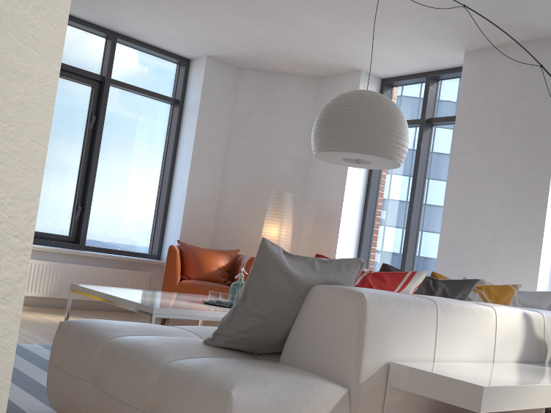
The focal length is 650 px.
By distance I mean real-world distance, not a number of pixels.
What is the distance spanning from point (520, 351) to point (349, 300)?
1.04 metres

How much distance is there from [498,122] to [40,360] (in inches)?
168

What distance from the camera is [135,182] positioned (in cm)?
748

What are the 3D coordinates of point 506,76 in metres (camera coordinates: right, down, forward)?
(2.06, -1.16, 5.85)

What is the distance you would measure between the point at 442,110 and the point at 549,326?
4.27m

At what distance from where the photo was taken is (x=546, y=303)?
346 cm

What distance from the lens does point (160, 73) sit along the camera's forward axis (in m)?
7.66

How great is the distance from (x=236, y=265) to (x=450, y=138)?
103 inches

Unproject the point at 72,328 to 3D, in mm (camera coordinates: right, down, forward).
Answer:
(-825, 495, 2614)

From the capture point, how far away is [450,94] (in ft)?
22.5

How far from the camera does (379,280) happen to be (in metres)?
2.67

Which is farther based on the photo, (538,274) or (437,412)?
(538,274)

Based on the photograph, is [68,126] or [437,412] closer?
[437,412]

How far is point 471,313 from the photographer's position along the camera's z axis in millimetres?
2533

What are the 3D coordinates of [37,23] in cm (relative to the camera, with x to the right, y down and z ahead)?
(-12, -9, 32)

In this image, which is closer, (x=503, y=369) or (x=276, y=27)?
(x=503, y=369)

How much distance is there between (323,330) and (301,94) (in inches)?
226

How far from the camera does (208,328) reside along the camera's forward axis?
2.95 metres

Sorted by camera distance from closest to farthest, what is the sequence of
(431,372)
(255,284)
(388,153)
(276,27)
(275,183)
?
(431,372) → (255,284) → (388,153) → (276,27) → (275,183)

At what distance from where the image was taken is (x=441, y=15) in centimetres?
547

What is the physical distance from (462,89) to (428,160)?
3.18 ft

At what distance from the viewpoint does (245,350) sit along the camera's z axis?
2417 mm

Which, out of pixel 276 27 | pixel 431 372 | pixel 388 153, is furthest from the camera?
pixel 276 27
